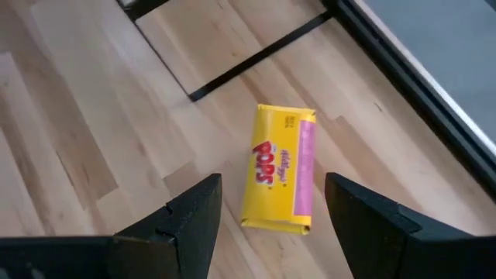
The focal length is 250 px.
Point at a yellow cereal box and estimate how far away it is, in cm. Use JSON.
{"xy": [280, 180], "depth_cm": 14.2}
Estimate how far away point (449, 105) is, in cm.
26.2
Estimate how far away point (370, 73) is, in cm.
29.2
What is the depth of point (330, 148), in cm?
27.5
